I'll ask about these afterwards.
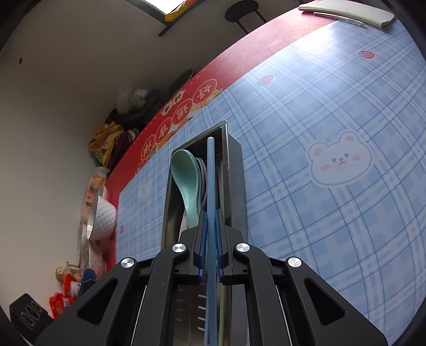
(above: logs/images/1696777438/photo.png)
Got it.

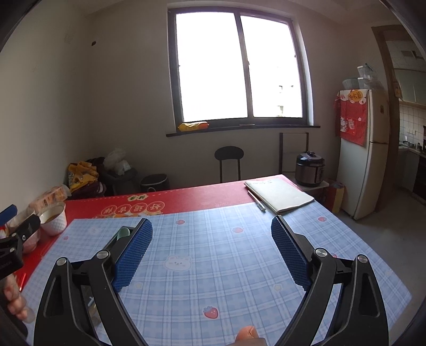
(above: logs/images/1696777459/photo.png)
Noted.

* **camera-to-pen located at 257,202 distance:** 0.557 m
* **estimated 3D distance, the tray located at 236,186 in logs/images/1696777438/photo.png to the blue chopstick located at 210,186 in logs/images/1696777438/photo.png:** 0.026 m
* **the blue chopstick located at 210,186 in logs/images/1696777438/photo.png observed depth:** 0.145 m
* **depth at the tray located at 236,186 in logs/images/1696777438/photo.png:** 0.155 m
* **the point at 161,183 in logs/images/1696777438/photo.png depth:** 0.302 m
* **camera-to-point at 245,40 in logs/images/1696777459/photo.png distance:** 1.233 m
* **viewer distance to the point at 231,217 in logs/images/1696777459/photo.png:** 0.501 m
